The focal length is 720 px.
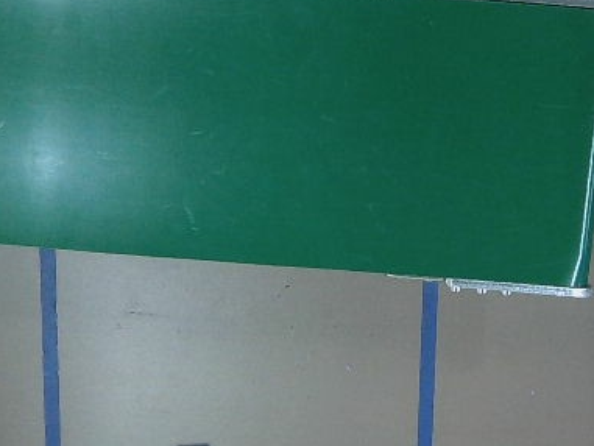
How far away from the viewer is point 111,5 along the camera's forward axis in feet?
1.260

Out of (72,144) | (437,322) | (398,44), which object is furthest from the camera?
(437,322)

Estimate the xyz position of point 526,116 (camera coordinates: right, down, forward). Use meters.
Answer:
(0.123, -0.057, 0.374)

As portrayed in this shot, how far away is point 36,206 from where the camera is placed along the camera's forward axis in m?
0.405

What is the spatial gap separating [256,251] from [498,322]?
0.567 feet

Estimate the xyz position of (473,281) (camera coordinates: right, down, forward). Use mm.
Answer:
(96, 32, 389)

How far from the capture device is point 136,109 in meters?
0.393

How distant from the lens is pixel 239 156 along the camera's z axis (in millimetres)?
392

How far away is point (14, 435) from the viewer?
19.81 inches

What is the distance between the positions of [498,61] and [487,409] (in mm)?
234

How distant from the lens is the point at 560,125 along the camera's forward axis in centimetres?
37.3

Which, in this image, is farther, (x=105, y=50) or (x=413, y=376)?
(x=413, y=376)

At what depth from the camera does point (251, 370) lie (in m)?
0.482

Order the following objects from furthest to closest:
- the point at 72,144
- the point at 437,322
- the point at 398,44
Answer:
the point at 437,322 > the point at 72,144 > the point at 398,44

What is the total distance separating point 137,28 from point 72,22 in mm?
34

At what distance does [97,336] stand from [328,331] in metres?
0.149

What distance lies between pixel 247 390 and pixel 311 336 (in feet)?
0.183

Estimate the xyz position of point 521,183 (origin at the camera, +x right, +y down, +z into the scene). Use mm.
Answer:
(121, -21, 380)

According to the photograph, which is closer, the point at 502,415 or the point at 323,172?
the point at 323,172

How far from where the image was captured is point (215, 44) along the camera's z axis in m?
0.383

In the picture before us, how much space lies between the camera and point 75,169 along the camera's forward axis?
0.400 meters

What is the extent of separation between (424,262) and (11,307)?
271 mm
